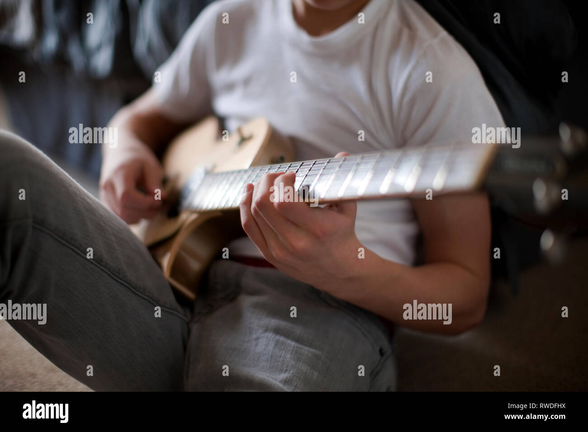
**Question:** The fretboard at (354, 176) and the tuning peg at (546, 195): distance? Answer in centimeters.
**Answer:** The distance is about 18.4 cm.

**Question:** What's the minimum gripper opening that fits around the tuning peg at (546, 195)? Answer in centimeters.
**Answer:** 2.3 cm

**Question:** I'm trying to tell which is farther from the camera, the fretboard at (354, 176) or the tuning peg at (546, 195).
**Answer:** The fretboard, it's more distant.

